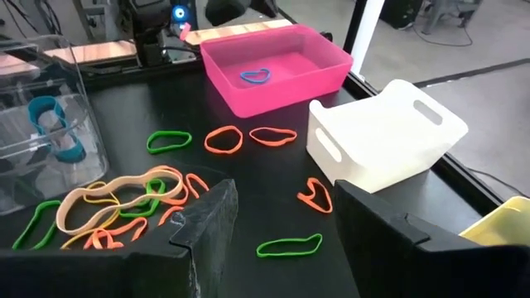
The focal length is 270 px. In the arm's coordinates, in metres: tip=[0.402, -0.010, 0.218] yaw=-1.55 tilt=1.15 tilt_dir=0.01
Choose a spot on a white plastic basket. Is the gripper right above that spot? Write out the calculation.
White plastic basket: at (383, 136)
Spot straight below the gripper: below the picture
Offset right in the picture ≈ 0.195 m
Offset up in the picture ≈ 0.270 m
Picture right, in the arm's axes = (cos(yaw), sin(yaw)) = (cos(-1.55), sin(-1.55)) = (0.021, -1.000)
Picture up, in the arm's axes = (-sin(yaw), cos(yaw)) = (1.000, 0.021)
Move = offset right × picture right + offset up × picture up = 0.195 × (0.021, -1.000) + 0.270 × (1.000, 0.021) = (0.274, -0.189) m
Goal = tip + move = (0.402, -0.010) + (0.274, -0.189) = (0.676, -0.199) m
Distance to move = √(0.274² + (-0.189)²) = 0.333 m
Lined up (within 0.02 m)? 0.333 ≥ 0.02, so no
